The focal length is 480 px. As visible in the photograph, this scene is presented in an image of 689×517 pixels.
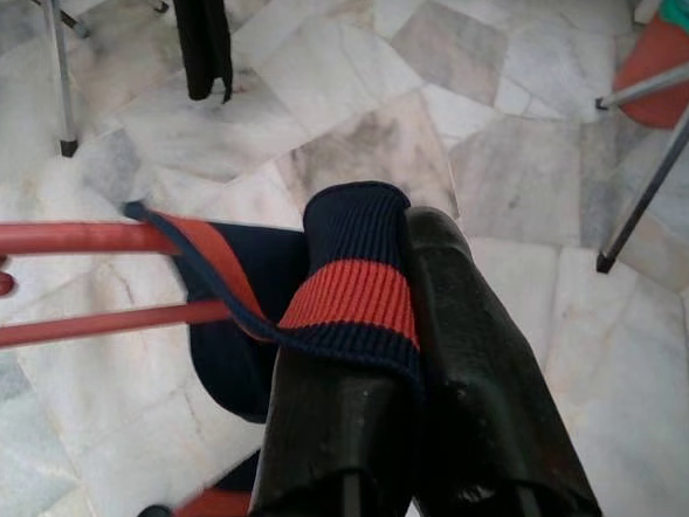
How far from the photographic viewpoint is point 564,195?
0.971 m

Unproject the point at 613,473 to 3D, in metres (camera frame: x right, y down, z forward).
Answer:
(0.436, 0.348, 0.779)

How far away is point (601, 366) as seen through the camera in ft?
2.762

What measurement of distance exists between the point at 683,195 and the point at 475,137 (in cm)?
44.5

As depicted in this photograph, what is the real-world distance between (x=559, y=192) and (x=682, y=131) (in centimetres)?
24.9

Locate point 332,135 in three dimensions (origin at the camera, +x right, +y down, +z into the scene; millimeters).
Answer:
(-24, -263, 998)

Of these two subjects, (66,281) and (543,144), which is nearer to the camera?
(66,281)

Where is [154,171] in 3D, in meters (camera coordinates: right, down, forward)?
(-0.380, -0.175, 0.937)

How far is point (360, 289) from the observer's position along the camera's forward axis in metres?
0.063

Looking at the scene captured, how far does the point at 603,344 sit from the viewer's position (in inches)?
33.73

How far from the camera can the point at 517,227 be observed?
3.072ft

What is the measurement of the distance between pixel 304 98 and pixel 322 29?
220mm

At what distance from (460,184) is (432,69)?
1.028 ft

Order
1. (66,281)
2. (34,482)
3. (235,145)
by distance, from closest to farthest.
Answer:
(34,482)
(66,281)
(235,145)

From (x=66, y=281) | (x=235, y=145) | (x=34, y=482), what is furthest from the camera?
(x=235, y=145)

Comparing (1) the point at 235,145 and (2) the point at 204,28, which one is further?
(1) the point at 235,145

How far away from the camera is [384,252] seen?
6.9cm

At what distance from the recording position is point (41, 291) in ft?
2.723

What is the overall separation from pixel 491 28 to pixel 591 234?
1.893ft

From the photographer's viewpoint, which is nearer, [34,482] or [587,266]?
[34,482]

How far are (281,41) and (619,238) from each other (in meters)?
0.837

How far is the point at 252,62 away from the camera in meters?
1.066

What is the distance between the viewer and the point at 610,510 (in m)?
0.757
